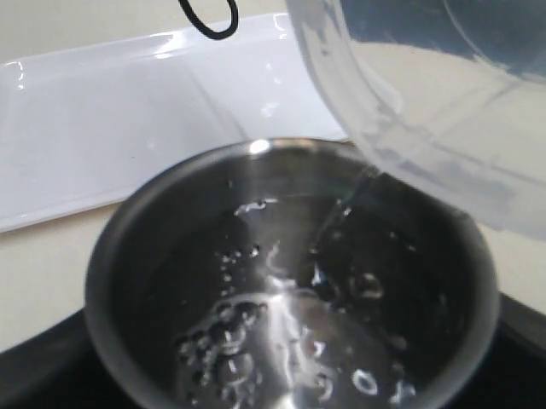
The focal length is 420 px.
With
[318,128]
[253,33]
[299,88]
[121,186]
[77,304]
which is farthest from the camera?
[253,33]

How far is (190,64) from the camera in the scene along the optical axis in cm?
34.8

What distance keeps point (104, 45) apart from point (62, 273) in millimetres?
237

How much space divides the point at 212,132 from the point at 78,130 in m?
0.089

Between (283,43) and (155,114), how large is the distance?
145 mm

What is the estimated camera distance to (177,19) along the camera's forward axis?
1.418 feet

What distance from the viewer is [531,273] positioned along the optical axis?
7.41 inches

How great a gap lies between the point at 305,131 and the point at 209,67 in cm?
11.9

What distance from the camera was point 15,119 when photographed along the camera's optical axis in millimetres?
291

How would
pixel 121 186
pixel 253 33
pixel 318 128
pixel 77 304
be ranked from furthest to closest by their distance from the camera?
1. pixel 253 33
2. pixel 318 128
3. pixel 121 186
4. pixel 77 304

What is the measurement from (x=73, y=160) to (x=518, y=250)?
24.5 cm

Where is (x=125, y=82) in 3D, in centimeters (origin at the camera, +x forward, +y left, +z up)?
(32.8, 11.3, 8.2)

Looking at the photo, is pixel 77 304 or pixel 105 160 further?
pixel 105 160

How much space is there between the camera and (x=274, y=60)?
0.350 m

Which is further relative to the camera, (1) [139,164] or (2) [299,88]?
(2) [299,88]

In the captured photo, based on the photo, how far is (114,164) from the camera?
0.824ft

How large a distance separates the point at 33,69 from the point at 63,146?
0.118 metres

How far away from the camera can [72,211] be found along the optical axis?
8.51 inches

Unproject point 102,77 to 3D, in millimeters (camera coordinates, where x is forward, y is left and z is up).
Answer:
(335, 134, 88)

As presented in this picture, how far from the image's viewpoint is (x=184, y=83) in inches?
12.78

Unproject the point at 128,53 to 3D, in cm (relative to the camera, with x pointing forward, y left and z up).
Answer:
(35.9, 12.2, 11.5)

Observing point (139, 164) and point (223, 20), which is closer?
point (139, 164)

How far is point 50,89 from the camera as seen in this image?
1.050 ft
